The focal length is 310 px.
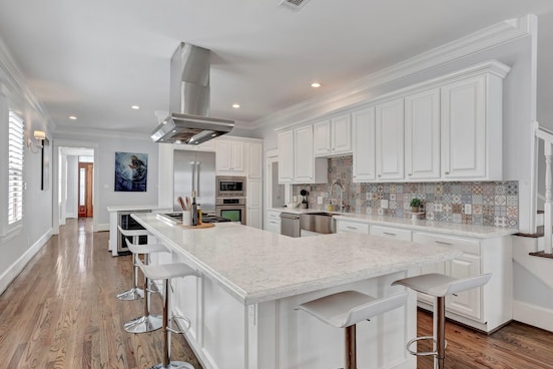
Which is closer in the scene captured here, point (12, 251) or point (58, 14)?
point (58, 14)

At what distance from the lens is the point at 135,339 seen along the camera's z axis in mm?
2569

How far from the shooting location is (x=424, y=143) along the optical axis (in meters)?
3.22

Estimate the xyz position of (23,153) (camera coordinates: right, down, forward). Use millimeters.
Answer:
(-3666, -442, 4644)

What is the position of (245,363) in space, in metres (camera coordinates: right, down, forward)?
(-0.15, 0.87, 1.52)

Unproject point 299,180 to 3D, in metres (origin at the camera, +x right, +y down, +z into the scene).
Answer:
(0.36, -0.05, 5.02)

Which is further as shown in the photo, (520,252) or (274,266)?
(520,252)

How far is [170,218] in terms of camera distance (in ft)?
11.2

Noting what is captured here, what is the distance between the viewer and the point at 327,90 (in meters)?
4.70

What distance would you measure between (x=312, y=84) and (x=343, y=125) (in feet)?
2.52

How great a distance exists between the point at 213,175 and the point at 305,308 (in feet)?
15.7

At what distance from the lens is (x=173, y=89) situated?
133 inches

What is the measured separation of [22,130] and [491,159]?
5.82m

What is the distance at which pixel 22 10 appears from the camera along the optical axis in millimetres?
2649

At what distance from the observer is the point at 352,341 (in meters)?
1.34

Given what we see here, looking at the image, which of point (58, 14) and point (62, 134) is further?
point (62, 134)

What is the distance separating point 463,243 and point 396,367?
4.15ft

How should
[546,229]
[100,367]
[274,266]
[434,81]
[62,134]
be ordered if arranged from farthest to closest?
[62,134] > [434,81] > [546,229] > [100,367] > [274,266]

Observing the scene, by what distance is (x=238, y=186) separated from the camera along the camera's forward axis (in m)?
6.20

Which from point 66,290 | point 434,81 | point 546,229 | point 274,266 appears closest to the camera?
point 274,266

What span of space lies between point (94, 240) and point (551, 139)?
26.6 feet

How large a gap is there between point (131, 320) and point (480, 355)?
290 cm

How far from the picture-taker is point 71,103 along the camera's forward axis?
5655 millimetres
